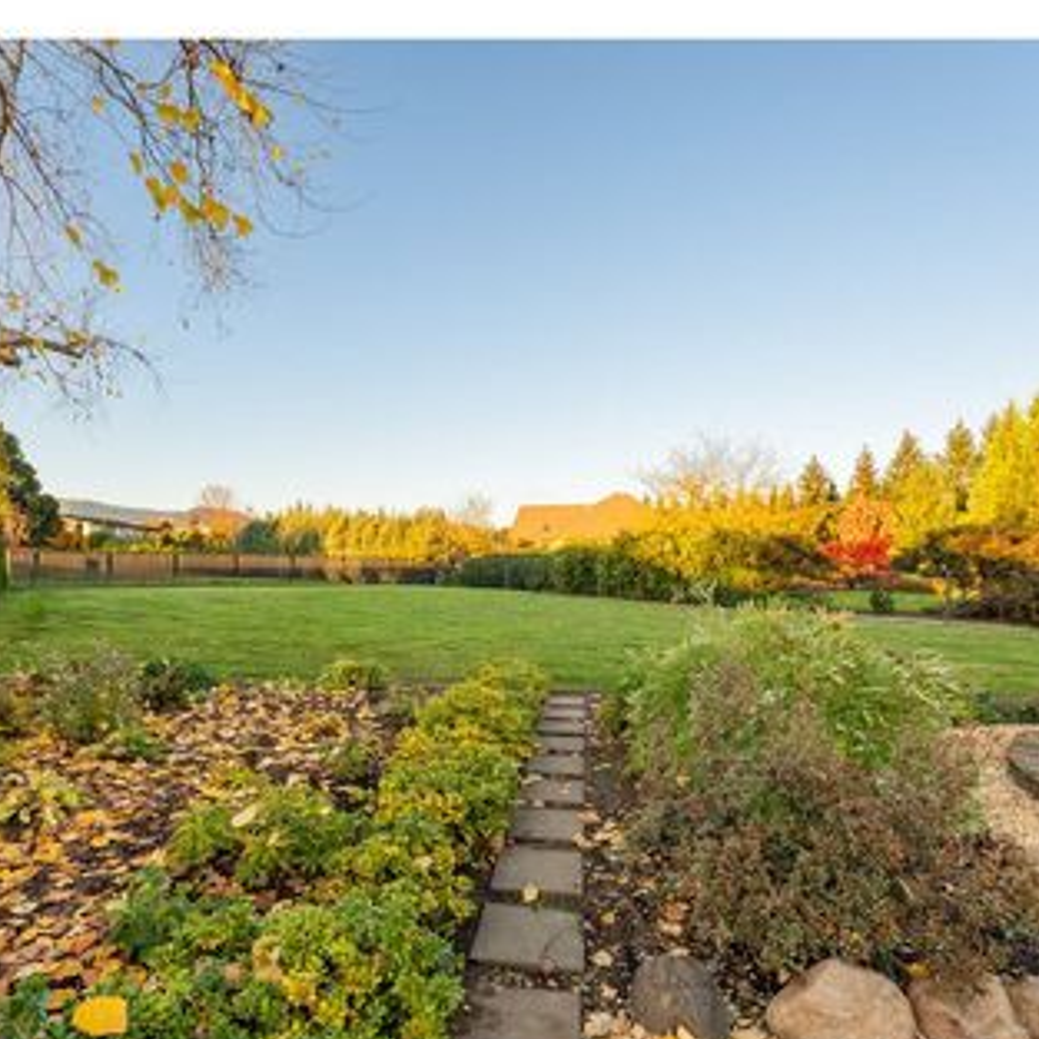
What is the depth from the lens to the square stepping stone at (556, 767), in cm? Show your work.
Edges: (528, 762), (585, 767)
True size parallel to the image plane ≈ 31.3 cm
Size in the image = √((585 - 528)² + (767 - 762)²) = 57 px
Focal length ≈ 710 px
Distance = focal length × true size / size in the image = 710 × 31.3 / 57 = 389.9 cm
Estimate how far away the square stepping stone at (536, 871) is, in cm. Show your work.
Edges: (493, 869), (583, 872)
True size parallel to the image plane ≈ 32.9 cm
Size in the image = √((583 - 493)² + (872 - 869)²) = 90 px
Distance = focal length × true size / size in the image = 710 × 32.9 / 90 = 259.5 cm
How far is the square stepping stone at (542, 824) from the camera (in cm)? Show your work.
Edges: (511, 823), (584, 828)
True size parallel to the image plane ≈ 31.3 cm
Size in the image = √((584 - 511)² + (828 - 823)²) = 73 px
Distance = focal length × true size / size in the image = 710 × 31.3 / 73 = 304.4 cm
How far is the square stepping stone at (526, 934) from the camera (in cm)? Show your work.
Edges: (473, 934), (584, 946)
True size parallel to the image plane ≈ 34.0 cm
Size in the image = √((584 - 473)² + (946 - 934)²) = 112 px
Distance = focal length × true size / size in the image = 710 × 34.0 / 112 = 215.5 cm
